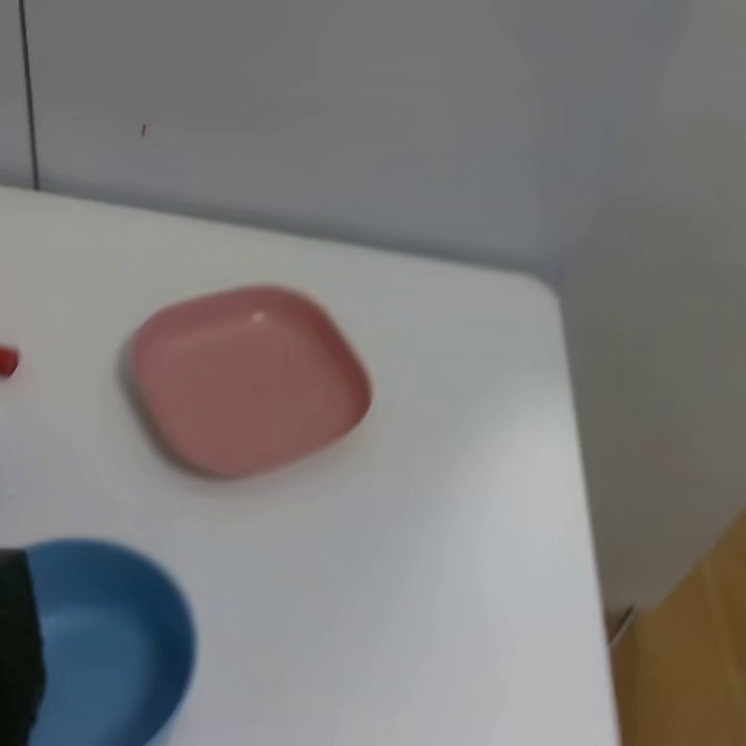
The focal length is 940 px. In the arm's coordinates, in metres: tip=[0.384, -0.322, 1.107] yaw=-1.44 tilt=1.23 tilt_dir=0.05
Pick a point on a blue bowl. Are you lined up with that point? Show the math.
Blue bowl: at (89, 644)
Spot straight below the gripper: below the picture
Offset right in the picture ~ -0.070 m
Offset up in the picture ~ 0.180 m
Picture right, in the arm's axes = (cos(yaw), sin(yaw)) = (cos(-1.44), sin(-1.44)) = (0.130, -0.991)
Picture up, in the arm's axes = (-sin(yaw), cos(yaw)) = (0.991, 0.130)
Move = offset right * picture right + offset up * picture up = -0.070 * (0.130, -0.991) + 0.180 * (0.991, 0.130) = (0.169, 0.093) m
New position = tip + move = (0.384, -0.322) + (0.169, 0.093) = (0.553, -0.229) m
Distance to move = sqrt(0.169**2 + 0.093**2) = 0.193 m
Lined up (within 0.02 m)? 0.193 >= 0.02, so no
